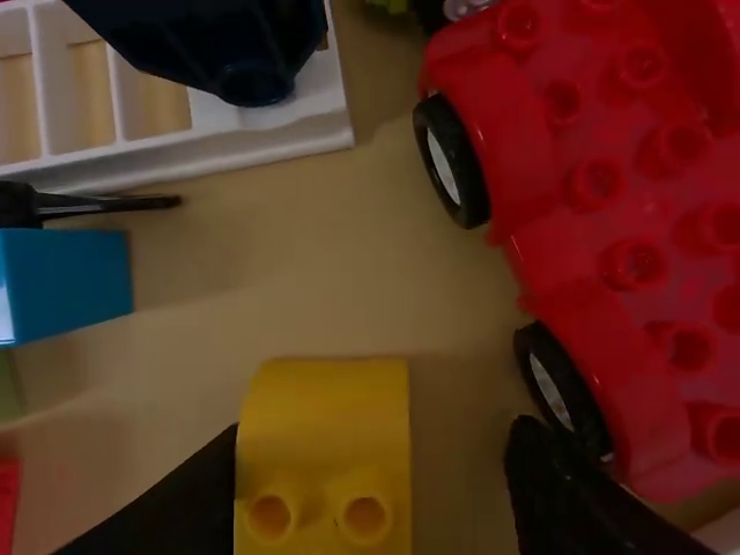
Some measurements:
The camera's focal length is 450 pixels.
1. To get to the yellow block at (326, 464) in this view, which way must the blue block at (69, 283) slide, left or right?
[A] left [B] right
B
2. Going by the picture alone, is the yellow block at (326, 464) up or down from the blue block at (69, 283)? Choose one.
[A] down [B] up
A
